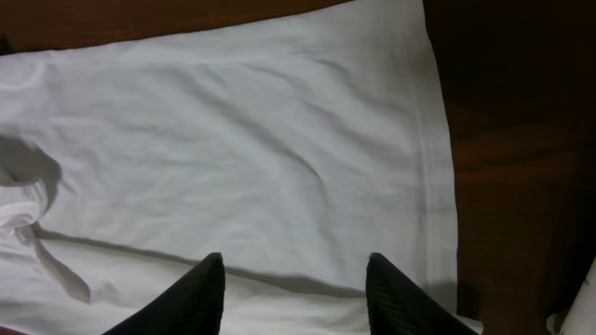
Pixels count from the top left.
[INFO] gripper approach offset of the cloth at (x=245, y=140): 15.9cm
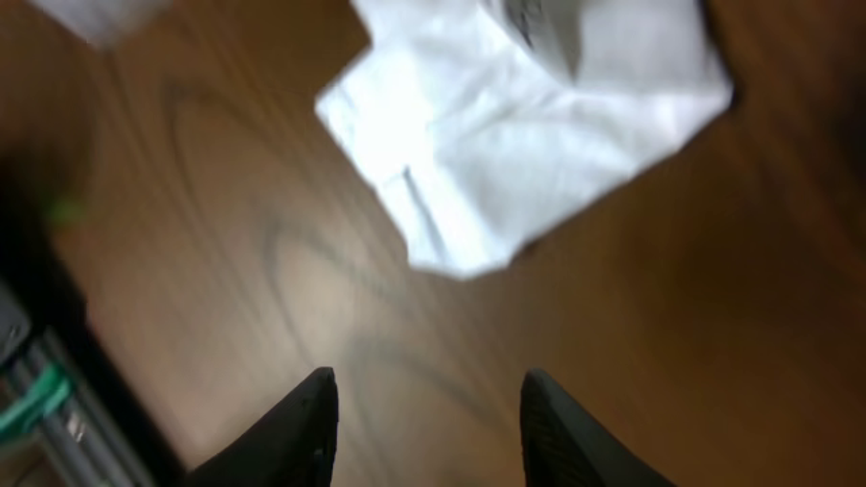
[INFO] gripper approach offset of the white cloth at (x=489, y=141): 16.8cm
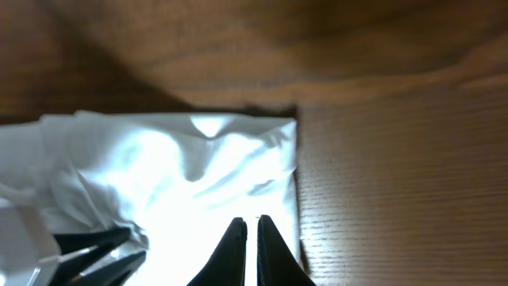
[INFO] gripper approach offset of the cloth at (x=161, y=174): 9.5cm
